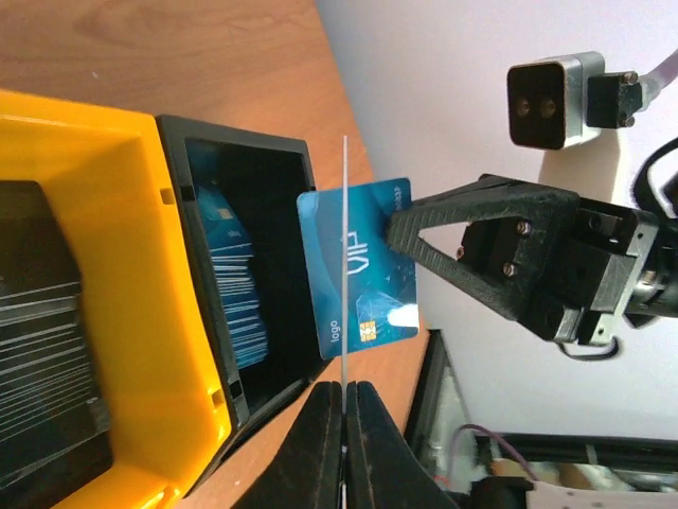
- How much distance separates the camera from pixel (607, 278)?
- 178 mm
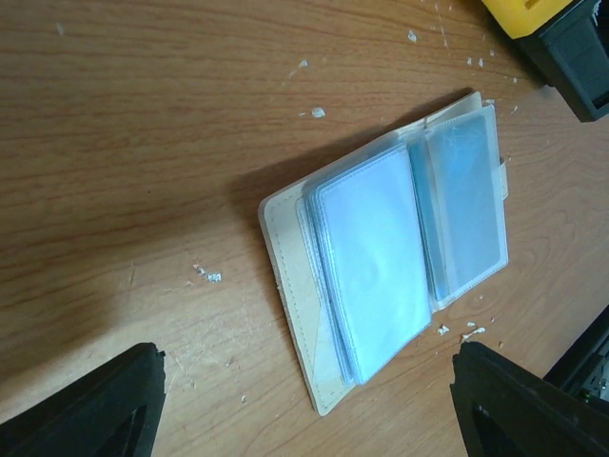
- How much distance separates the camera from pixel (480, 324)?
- 253 mm
